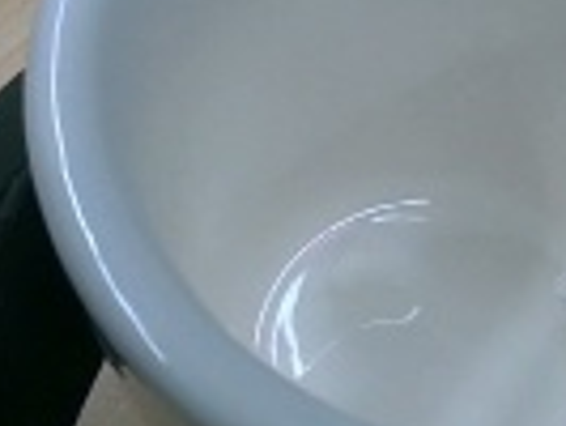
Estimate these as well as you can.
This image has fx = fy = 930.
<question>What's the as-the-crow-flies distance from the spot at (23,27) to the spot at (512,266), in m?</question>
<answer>roughly 0.084 m</answer>
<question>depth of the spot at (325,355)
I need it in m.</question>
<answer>roughly 0.113 m</answer>
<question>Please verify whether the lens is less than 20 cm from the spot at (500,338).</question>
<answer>yep</answer>
